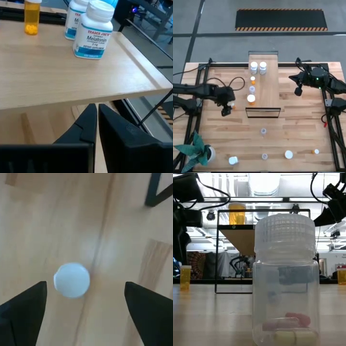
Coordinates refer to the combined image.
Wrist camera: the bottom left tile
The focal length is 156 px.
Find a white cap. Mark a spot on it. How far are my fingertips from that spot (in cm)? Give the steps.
Where the fingertips would meet: pixel (87, 288), depth ≈ 11.0 cm
White cap: pixel (71, 279), depth ≈ 11.2 cm
Forward = object depth − fingertip depth = 11.2 − 11.0 = 0.2 cm
Right of the fingertips ≈ -1.1 cm
Down from the fingertips ≈ -0.6 cm
Straight-line distance = √(forward² + right² + down²) = √(0.2² + (-1.1)² + (-0.6)²) = 1.3 cm
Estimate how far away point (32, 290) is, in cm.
8.8
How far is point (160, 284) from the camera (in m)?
0.180
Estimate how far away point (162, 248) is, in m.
0.181
